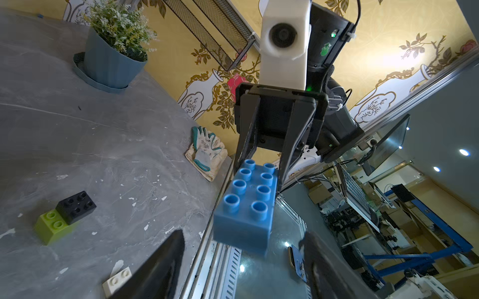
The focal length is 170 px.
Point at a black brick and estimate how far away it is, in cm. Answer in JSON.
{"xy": [76, 205], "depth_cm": 24.5}
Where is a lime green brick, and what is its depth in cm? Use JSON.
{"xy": [50, 225], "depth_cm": 22.9}
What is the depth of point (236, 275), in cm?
44.1
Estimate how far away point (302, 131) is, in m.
0.154
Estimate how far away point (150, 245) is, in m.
0.337
